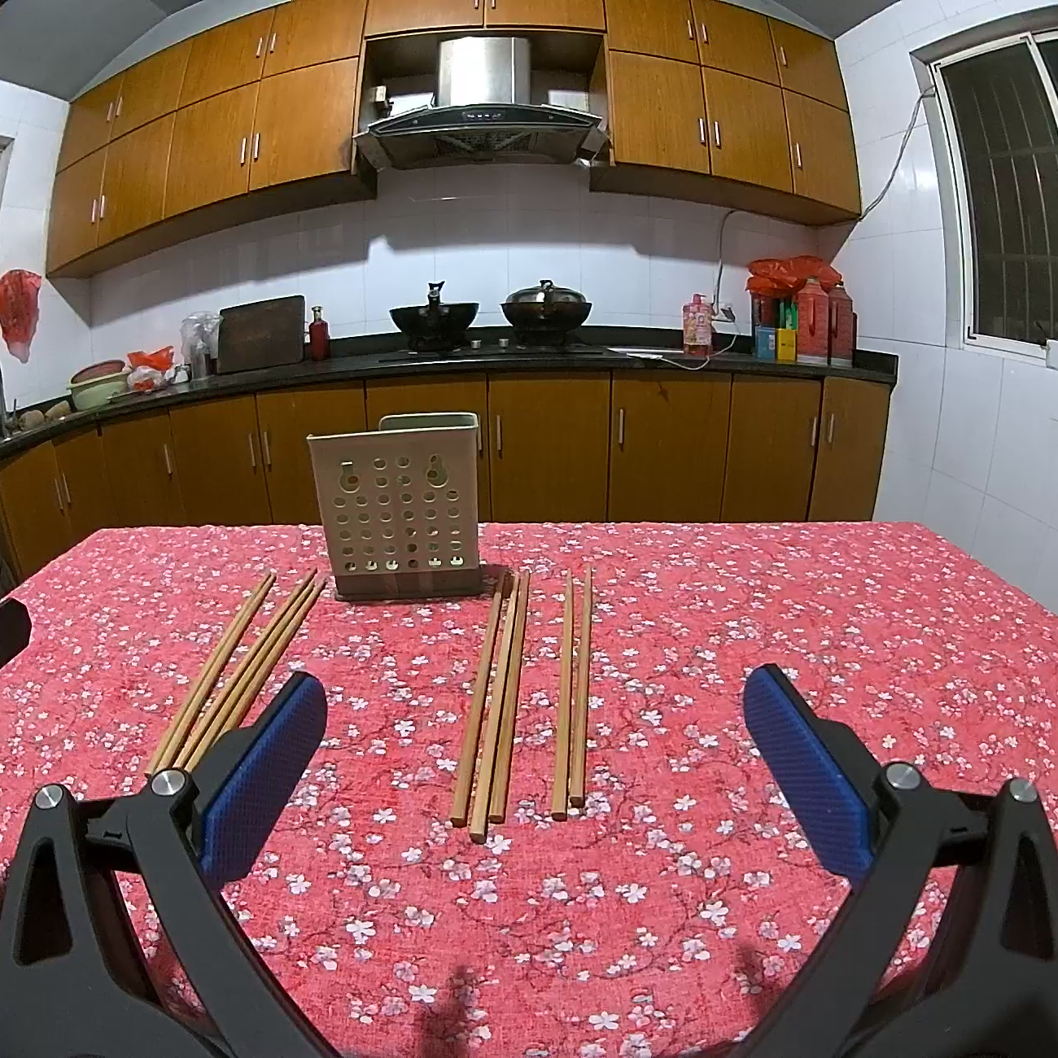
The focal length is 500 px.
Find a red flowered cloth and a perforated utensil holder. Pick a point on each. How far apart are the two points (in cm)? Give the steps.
Red flowered cloth: pixel (643, 927), depth ≈ 15.9 cm
Perforated utensil holder: pixel (395, 490), depth ≈ 38.3 cm
Gap in the image plane ≈ 25.2 cm
Depth gap = 38.3 - 15.9 = 22.4 cm
Distance = √(gap in the image plane² + depth gap²) = √(25.2² + 22.4²) = 33.7 cm
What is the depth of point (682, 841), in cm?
20.0
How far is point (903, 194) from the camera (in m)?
1.23
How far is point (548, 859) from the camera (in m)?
0.20
